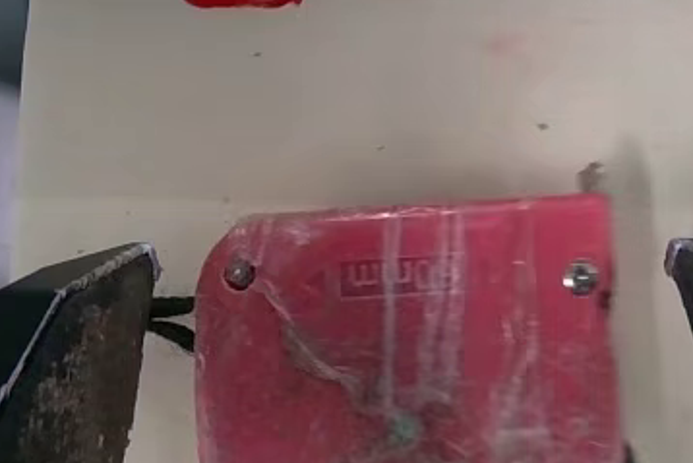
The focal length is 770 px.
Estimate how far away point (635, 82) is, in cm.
11.8
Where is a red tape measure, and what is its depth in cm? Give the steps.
Location: (397, 415)
Edge pixels: (199, 431), (618, 406)
Size in pixels = √((618 - 199)² + (431 - 406)²) = 420 px
Real size ≈ 5.3 cm
Distance from the camera = focal length × real size / size in pixels = 770 × 5.3 / 420 = 9.7 cm
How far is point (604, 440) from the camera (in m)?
0.095
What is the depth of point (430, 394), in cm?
9.4
